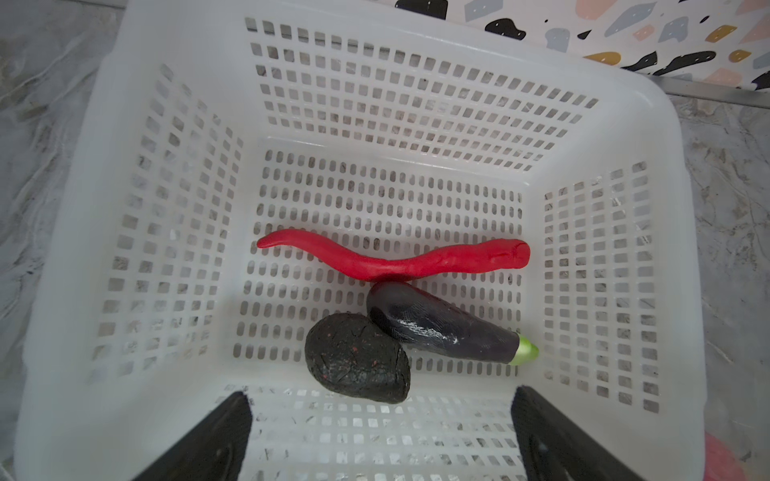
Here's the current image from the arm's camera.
Q: tcp to the dark eggplant @ [415, 318] along the approach axis, how far
Tell me briefly.
A: About 4.0 inches.
Q: gripper pushed 3 inches where it points... still short of the white basket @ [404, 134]? Yes or no?
A: yes
Q: Along the viewing direction, how far away is the long red chili? Tell me briefly.
A: I'd say 9.6 inches.
